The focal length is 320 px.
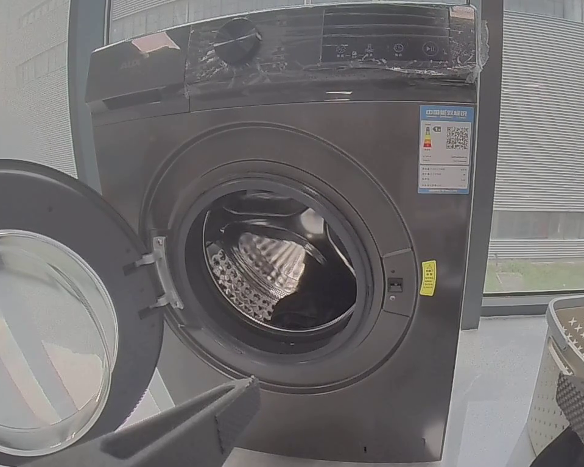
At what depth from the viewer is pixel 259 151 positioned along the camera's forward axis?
1.405 feet

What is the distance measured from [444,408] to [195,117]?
2.047 ft

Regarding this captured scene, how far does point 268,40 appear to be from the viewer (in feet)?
1.207

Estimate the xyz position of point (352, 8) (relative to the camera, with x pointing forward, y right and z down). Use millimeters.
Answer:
(331, 56, -272)

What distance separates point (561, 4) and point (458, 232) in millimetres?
944

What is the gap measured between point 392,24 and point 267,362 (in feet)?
1.816

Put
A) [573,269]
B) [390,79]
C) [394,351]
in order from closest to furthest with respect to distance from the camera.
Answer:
[390,79] < [394,351] < [573,269]

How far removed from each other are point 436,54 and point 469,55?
1.52 inches

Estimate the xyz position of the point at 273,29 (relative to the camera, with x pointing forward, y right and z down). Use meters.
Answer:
(0.365, -0.038, -0.252)

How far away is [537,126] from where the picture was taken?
75.7cm

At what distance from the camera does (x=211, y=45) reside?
0.395 metres

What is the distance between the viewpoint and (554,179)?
792 millimetres

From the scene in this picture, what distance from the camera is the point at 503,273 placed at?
97.4cm

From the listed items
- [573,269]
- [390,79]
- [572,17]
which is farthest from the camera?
[573,269]

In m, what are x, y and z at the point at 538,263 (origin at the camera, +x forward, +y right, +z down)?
(0.918, 0.883, 0.124)

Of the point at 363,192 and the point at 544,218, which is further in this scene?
the point at 544,218

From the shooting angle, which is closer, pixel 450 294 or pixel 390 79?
pixel 390 79

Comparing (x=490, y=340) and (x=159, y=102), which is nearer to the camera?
(x=159, y=102)

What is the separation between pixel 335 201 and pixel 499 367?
30.55 inches

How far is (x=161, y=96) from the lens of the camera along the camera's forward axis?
0.439 m

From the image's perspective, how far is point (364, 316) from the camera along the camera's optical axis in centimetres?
46.6

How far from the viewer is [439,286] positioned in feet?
1.330

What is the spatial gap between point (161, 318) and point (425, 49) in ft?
1.868
